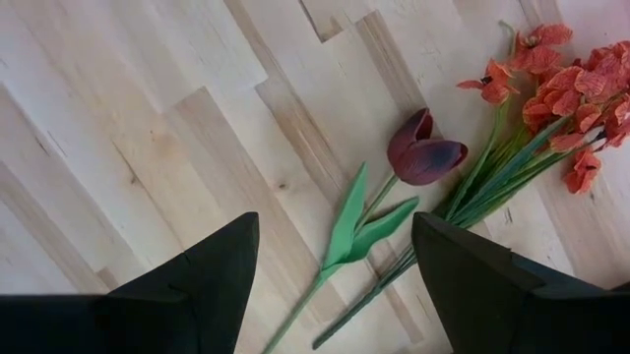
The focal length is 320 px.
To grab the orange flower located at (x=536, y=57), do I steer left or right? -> Right
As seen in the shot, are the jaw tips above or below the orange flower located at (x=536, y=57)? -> Below
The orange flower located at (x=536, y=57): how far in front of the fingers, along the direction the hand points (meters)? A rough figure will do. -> 0.11 meters
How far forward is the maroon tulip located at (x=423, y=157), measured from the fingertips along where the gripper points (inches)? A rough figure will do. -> 4 inches
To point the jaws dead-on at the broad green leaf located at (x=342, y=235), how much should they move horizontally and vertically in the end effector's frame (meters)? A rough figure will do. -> 0.01 meters to the right, 0.07 meters down
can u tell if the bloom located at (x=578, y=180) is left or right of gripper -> Right
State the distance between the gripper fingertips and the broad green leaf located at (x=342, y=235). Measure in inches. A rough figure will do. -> 5 inches
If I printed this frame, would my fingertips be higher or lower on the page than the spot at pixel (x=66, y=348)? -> Higher
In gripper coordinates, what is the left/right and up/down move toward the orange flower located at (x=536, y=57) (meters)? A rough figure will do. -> 0.13 meters to the right, 0.05 meters up
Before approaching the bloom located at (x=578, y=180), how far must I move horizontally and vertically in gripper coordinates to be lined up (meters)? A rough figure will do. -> 0.18 meters to the right, 0.03 meters down
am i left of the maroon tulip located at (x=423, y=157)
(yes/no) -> Yes
